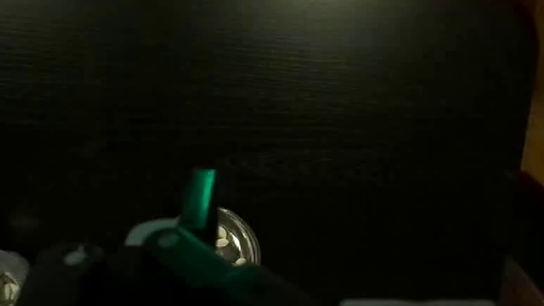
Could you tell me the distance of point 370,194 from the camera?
67.1 centimetres

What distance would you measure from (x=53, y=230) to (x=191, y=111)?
8.96 inches

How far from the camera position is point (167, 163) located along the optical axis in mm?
637

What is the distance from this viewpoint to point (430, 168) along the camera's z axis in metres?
0.672

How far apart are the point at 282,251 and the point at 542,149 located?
1.033 metres

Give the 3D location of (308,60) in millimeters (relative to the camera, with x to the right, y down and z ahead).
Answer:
(44, -113, 630)

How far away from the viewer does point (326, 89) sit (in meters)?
0.639

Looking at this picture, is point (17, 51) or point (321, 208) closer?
point (17, 51)

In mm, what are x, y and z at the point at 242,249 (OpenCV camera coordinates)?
(-35, 113, 614)

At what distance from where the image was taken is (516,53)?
655mm

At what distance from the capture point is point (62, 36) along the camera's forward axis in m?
0.595

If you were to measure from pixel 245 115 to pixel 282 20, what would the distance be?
0.123 metres

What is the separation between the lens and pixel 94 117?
0.617m

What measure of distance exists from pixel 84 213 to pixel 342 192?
0.325 meters

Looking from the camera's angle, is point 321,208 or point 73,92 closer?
point 73,92

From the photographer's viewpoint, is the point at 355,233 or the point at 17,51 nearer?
the point at 17,51

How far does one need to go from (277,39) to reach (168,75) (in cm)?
13.9

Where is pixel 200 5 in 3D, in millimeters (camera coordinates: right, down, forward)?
(-85, -175, 605)

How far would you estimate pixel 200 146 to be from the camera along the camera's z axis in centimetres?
63.7

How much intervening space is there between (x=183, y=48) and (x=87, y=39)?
0.112 m

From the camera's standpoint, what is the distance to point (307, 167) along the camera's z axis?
25.82 inches
